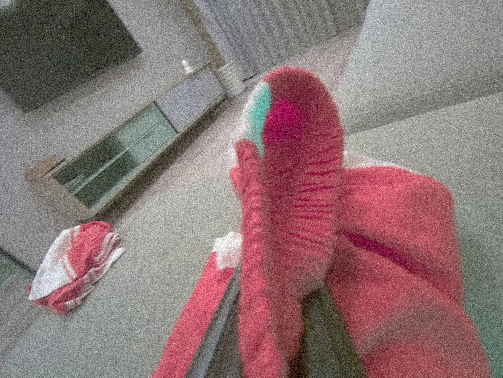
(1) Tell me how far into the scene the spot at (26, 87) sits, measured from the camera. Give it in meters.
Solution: ~1.86 m
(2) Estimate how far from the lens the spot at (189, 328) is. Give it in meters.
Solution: ~0.17 m
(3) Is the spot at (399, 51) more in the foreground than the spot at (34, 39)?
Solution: yep
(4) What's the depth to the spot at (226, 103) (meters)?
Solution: ~3.22 m
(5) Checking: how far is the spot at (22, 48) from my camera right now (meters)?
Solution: ~1.88 m
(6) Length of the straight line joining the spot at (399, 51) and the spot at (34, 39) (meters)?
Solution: ~2.45 m
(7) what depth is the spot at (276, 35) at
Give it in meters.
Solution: ~3.44 m
